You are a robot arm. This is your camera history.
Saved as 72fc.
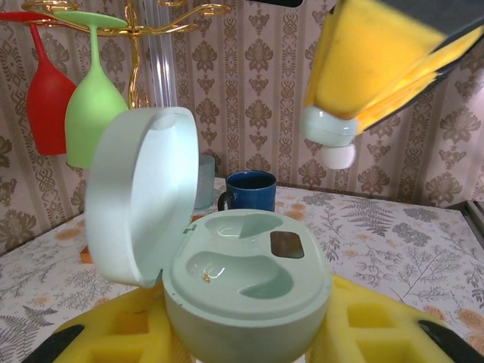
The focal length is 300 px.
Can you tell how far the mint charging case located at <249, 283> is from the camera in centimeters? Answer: 6.8 cm
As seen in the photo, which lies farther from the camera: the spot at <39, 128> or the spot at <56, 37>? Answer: the spot at <56, 37>
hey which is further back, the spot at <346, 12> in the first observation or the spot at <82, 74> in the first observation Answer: the spot at <82, 74> in the first observation
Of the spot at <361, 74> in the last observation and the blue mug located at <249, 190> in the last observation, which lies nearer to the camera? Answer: the spot at <361, 74> in the last observation
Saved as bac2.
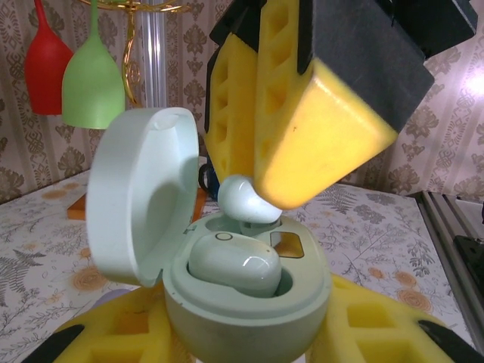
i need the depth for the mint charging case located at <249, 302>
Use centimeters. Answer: 5.5 cm
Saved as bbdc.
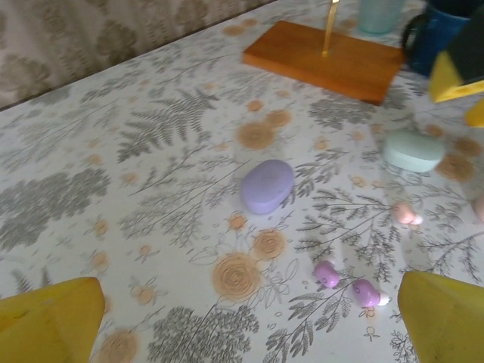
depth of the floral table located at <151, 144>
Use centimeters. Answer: 35.9 cm
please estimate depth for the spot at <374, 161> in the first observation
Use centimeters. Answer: 66.1 cm
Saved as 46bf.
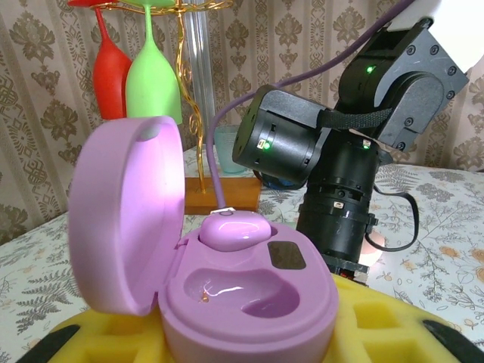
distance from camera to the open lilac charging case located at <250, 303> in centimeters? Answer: 6.5 cm
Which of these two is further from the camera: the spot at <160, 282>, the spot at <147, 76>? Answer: the spot at <147, 76>
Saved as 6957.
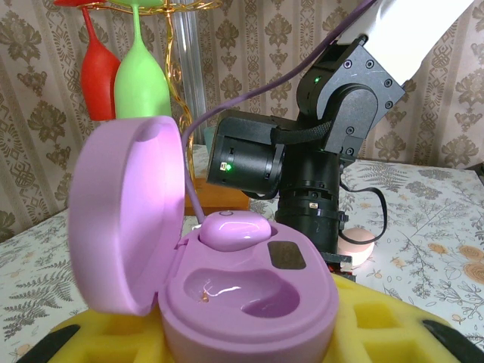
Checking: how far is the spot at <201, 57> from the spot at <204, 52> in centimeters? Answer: 1.6 cm
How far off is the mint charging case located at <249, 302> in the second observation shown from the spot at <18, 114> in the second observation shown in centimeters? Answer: 62.6 cm
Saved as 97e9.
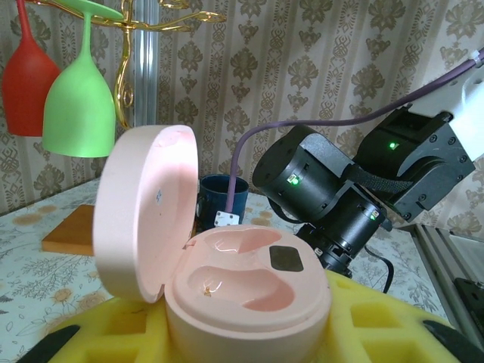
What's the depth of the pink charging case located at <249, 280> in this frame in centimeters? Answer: 6.9 cm
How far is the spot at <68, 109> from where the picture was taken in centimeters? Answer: 33.1 cm
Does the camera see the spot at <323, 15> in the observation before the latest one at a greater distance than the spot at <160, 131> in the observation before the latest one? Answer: yes
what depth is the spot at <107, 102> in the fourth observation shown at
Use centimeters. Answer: 46.1 cm
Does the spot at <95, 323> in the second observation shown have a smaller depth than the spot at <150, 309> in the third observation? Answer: yes
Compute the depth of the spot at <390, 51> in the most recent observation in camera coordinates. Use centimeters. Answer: 60.1 cm
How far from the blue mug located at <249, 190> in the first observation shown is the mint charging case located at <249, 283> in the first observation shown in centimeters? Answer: 40.9 cm
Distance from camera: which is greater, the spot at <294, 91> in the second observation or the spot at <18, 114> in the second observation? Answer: the spot at <18, 114> in the second observation
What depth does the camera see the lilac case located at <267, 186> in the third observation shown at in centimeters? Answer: 27.9 cm
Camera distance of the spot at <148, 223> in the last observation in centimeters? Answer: 6.8 cm
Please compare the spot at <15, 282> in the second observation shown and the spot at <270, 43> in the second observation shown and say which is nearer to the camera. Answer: the spot at <270, 43> in the second observation shown
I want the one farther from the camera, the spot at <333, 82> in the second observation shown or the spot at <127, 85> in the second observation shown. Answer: the spot at <127, 85> in the second observation shown
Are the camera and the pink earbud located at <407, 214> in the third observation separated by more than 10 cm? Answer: yes
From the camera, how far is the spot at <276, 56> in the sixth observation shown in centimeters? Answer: 66.9 cm
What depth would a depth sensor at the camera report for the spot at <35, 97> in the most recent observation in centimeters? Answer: 36.7 cm
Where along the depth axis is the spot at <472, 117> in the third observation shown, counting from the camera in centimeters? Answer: 29.8 cm
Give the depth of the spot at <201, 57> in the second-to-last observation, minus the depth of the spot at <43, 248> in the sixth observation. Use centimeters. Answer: 40.9 cm
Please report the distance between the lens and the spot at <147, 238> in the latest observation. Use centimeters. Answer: 6.6 cm
